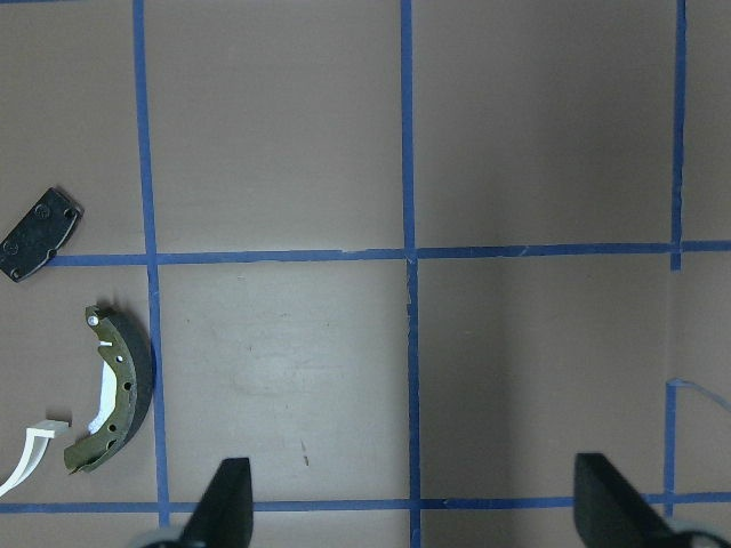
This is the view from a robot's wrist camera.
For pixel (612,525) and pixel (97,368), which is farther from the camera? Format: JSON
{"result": "pixel (97,368)"}
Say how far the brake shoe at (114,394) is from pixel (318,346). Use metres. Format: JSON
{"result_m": 0.190}
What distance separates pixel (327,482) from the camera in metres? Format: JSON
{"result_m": 0.503}
